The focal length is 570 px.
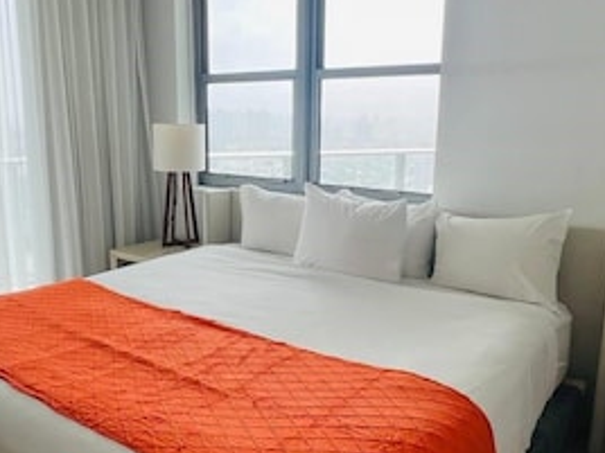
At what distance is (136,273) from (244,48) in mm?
1685

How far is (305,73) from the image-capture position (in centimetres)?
319

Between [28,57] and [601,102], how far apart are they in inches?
109

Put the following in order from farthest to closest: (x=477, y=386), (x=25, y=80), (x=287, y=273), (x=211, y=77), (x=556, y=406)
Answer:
(x=211, y=77)
(x=25, y=80)
(x=287, y=273)
(x=556, y=406)
(x=477, y=386)

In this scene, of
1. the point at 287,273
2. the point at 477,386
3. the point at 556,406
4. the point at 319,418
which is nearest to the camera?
the point at 319,418

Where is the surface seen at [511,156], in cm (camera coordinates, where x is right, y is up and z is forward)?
(88, 30, 250)

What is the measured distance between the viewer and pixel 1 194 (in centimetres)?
299

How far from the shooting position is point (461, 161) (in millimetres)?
2624

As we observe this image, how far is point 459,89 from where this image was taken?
102 inches

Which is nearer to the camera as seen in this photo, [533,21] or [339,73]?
[533,21]

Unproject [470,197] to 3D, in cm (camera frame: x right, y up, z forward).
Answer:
(75, 13, 262)

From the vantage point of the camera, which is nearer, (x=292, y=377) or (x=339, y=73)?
(x=292, y=377)

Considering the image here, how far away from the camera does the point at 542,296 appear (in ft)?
7.12

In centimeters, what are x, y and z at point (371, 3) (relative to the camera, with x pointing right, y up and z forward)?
(34, 115, 299)

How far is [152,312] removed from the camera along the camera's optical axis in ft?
6.56

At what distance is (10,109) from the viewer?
9.80 feet

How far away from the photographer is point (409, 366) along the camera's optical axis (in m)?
1.58

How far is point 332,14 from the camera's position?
3122mm

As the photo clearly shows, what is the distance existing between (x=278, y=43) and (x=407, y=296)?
1.82 metres

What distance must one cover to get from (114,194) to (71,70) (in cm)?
78

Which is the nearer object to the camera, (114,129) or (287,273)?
(287,273)

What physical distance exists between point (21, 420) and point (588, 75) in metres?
2.28

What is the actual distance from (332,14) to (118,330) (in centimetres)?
212
